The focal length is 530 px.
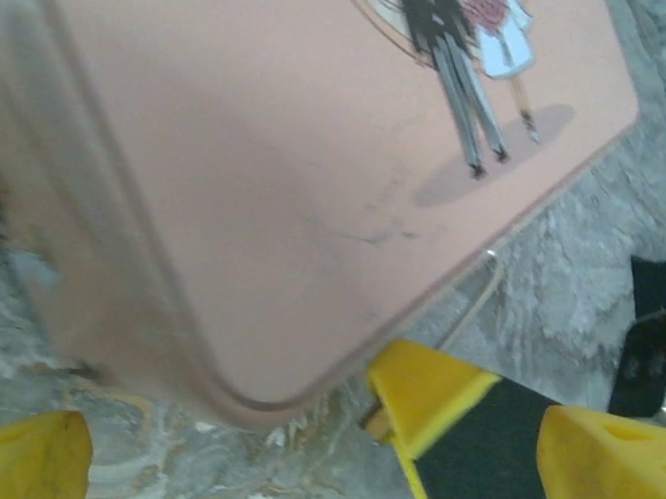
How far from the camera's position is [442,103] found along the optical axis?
0.140 metres

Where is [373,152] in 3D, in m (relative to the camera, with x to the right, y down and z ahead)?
(0.009, -0.022, 0.122)

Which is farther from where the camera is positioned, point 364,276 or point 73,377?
point 73,377

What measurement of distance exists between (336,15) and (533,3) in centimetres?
9.8

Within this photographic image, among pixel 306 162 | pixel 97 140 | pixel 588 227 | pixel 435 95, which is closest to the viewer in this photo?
pixel 97 140

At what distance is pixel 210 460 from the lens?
18.2cm

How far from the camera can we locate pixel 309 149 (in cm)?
10.9

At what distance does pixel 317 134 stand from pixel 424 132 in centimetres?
3.6

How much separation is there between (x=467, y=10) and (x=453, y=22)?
0.034 feet

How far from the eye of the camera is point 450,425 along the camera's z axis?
0.137m

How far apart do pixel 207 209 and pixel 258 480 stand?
0.461 ft

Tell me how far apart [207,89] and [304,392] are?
6.0 cm

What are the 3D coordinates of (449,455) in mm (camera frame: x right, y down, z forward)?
(29, 52, 135)

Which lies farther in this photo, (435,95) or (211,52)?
(435,95)

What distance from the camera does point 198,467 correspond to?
0.179 meters

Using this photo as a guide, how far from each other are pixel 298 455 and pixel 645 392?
12.4cm

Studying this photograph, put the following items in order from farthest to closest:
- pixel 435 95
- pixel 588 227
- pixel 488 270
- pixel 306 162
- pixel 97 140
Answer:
pixel 588 227 > pixel 488 270 > pixel 435 95 > pixel 306 162 > pixel 97 140

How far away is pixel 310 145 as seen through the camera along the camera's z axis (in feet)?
0.357

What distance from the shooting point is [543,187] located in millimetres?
175

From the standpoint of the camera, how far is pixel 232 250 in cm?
9.4

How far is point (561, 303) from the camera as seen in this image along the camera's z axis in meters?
0.381

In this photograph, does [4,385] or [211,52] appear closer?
[211,52]

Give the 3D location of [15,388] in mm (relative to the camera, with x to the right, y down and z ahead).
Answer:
(-89, 39, 140)
